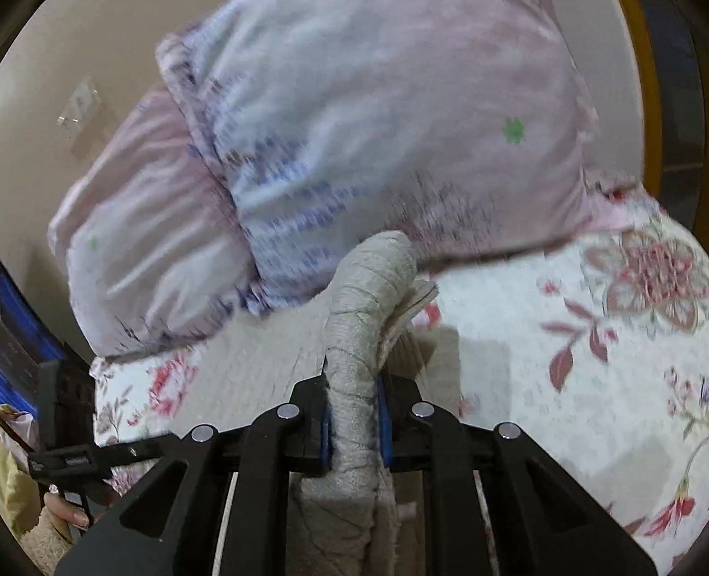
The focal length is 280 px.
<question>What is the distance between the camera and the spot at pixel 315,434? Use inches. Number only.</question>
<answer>2.9</answer>
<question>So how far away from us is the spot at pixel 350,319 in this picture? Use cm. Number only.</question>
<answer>10.8</answer>
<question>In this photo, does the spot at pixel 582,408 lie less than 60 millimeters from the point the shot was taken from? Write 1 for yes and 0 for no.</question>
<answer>0</answer>
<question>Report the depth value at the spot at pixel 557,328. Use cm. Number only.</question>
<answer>18.6</answer>
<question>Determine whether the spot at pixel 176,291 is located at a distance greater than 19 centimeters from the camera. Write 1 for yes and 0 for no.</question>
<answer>1</answer>
